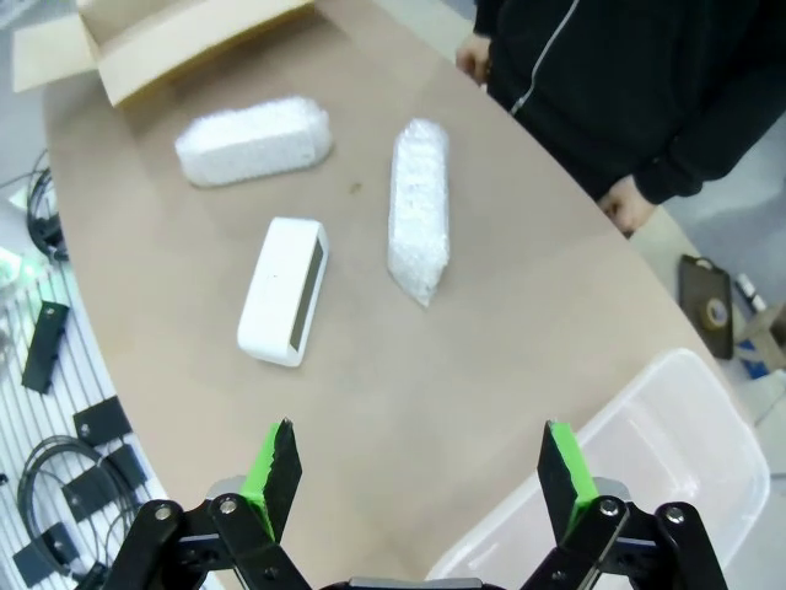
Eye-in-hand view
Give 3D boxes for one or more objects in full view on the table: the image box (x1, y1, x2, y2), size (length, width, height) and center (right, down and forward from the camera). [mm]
1. white rectangular device: [237, 218, 329, 366], [134, 56, 73], [-102, 2, 427] mm
2. bubble wrapped package: [388, 119, 449, 306], [176, 57, 83], [24, -86, 458] mm
3. bubble wrapped package: [176, 96, 332, 187], [172, 59, 80], [-159, -174, 486] mm

